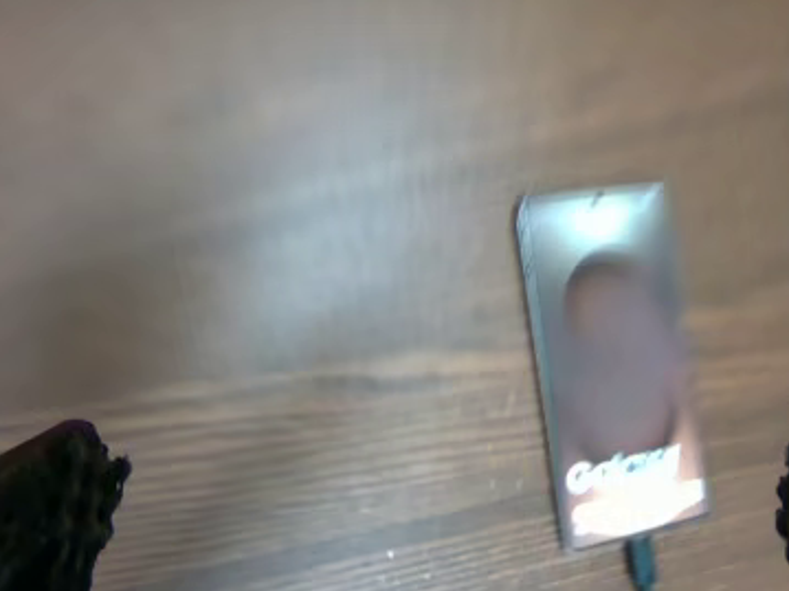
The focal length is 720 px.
- left or right the phone at pixel (596, 240): right
